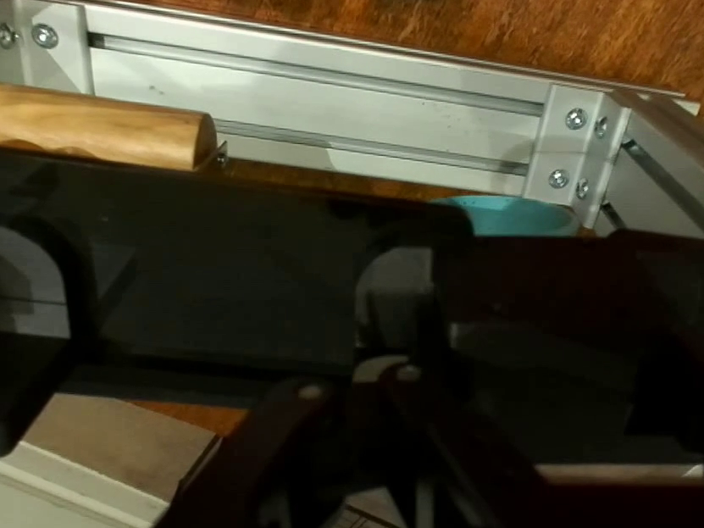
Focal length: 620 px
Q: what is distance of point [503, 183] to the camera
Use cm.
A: 40.6 centimetres
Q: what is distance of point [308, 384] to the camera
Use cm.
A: 11.8 centimetres
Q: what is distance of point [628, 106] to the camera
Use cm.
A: 34.4 centimetres
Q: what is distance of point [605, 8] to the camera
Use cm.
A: 38.5 centimetres
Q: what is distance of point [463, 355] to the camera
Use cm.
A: 13.8 centimetres
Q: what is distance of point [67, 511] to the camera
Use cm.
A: 158.6 centimetres
